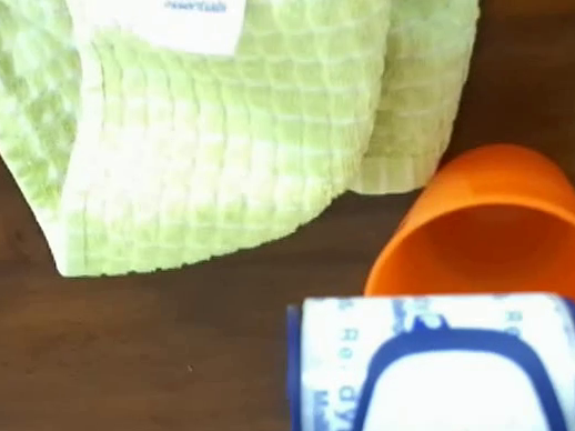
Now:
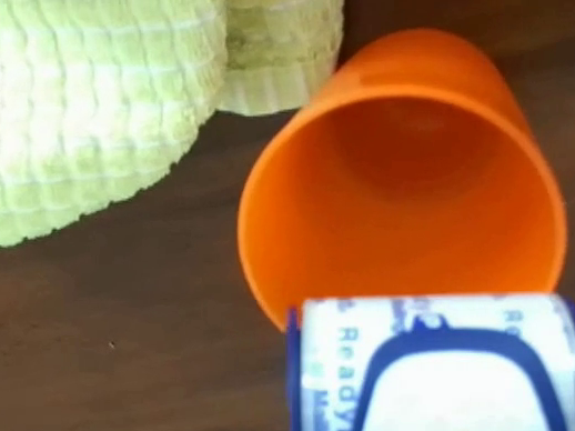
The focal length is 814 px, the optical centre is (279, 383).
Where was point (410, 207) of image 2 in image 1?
[482, 285]
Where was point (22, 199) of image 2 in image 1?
[171, 237]
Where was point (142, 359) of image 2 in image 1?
[214, 384]
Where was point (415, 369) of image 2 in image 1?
moved
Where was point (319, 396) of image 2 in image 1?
moved
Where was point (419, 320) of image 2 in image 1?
moved
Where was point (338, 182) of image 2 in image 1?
[426, 258]
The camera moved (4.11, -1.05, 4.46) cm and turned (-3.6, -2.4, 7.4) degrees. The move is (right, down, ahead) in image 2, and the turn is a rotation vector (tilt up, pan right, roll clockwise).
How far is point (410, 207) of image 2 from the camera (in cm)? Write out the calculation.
In image 1: (482, 285)
Lens distortion: small
With the camera's turn undone = (482, 285) rotated by (3.6, 2.4, -7.4) degrees = (503, 203)
Shift in x = 503 - 410 = 93 px
Pixels from centre = 503 - 279 = 224 px
Depth = (focal length * move right - pixels from centre * move ahead) / shift = (814 * 4.11 - 224 * 4.46) / 93 = (3345.54 - 999.04) / 93 = 2346.5 / 93 = 25.2 cm
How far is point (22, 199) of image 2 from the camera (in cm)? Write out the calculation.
In image 1: (171, 237)
Lens distortion: small
With the camera's turn undone = (171, 237) rotated by (3.6, 2.4, -7.4) degrees = (183, 198)
Shift in x = 183 - 22 = 161 px
Pixels from centre = 183 - 279 = -96 px
Depth = (focal length * move right - pixels from centre * move ahead) / shift = (814 * 4.11 - (-96) * 4.46) / 161 = (3345.54 - (-428.16)) / 161 = 3773.7 / 161 = 23.4 cm
